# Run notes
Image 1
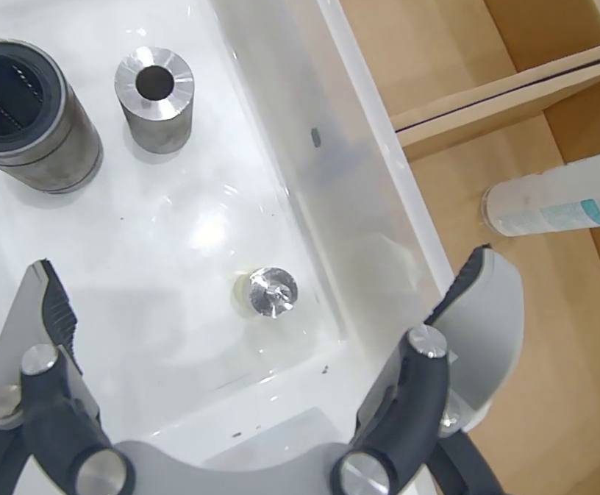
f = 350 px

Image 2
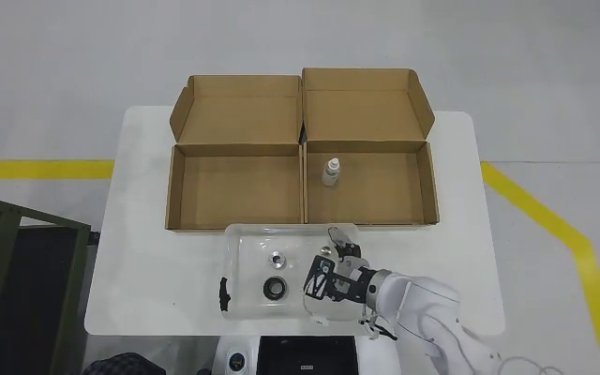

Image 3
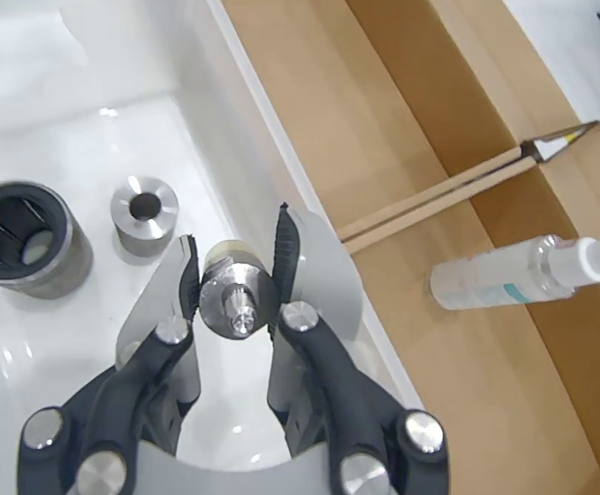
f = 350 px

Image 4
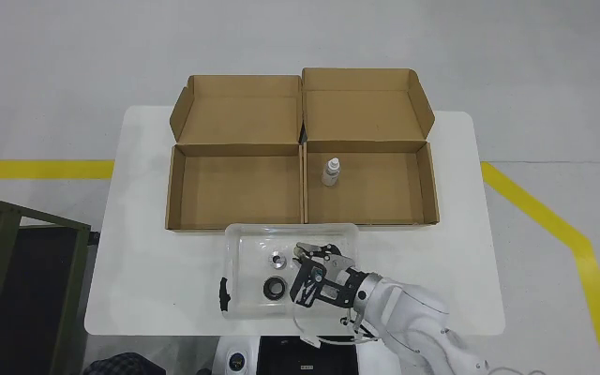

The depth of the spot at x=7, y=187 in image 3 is 5.8 inches.
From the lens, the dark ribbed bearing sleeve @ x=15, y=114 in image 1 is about 6.1 inches away.
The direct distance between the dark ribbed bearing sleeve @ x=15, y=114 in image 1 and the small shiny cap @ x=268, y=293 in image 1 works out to 6.2 inches.
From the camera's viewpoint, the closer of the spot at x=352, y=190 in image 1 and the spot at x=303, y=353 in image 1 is the spot at x=352, y=190 in image 1.
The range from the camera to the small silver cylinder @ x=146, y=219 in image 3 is 7.9 inches.
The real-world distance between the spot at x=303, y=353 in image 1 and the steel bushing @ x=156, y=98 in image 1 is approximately 6.8 inches.
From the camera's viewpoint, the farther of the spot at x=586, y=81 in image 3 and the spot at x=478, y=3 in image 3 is the spot at x=586, y=81 in image 3.
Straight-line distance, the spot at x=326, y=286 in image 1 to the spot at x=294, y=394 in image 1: 2.8 inches.
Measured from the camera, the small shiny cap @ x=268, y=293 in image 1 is 6.9 inches away.
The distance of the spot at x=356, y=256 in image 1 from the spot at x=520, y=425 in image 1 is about 7.6 inches.
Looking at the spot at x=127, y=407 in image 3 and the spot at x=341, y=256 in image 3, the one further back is the spot at x=341, y=256 in image 3.
